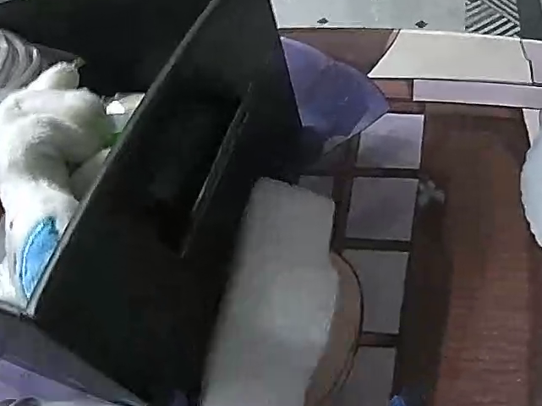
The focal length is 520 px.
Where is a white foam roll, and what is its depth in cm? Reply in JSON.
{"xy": [263, 356], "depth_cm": 12.2}
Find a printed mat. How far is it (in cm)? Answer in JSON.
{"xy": [473, 215], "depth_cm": 16.0}
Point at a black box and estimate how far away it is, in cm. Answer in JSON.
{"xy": [160, 215], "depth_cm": 11.2}
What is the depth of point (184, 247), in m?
0.121
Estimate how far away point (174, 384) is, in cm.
12.5
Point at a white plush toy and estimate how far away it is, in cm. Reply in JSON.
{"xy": [48, 145], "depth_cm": 12.4}
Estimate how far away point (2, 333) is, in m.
0.106
